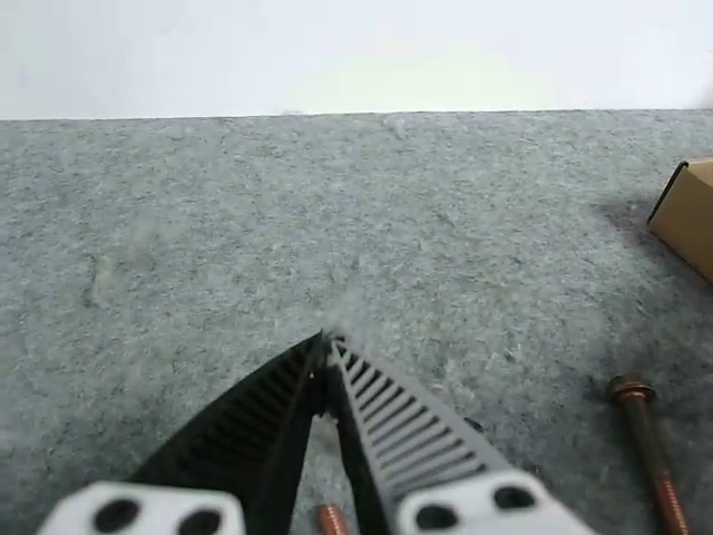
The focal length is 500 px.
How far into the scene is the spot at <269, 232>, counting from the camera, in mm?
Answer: 316 mm
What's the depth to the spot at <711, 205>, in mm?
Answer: 292 mm
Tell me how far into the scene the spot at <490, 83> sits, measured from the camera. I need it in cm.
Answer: 44.8 cm
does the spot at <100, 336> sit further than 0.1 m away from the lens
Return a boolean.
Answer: true
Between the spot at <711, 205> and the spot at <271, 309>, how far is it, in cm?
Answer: 25.9 cm
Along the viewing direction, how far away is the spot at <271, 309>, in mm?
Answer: 267 mm
